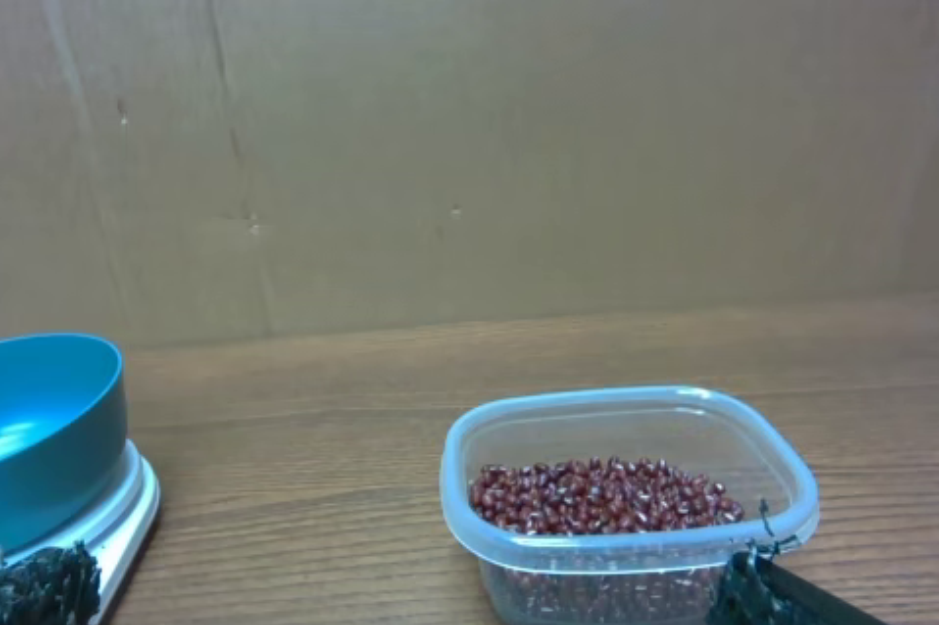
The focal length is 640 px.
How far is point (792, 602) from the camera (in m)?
0.078
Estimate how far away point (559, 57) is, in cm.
53.2
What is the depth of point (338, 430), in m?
0.478
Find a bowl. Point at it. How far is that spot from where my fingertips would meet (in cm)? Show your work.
Where the fingertips would meet: pixel (409, 584), depth ≈ 9.5 cm
Bowl: pixel (618, 584), depth ≈ 26.3 cm
Ahead = object depth - fingertip depth = 26.3 - 9.5 = 16.8 cm
Right of the fingertips ≈ 8.6 cm
Down from the fingertips ≈ 6.3 cm
Total distance = sqrt(ahead^2 + right^2 + down^2) = sqrt(16.8^2 + 8.6^2 + 6.3^2) = 19.9 cm
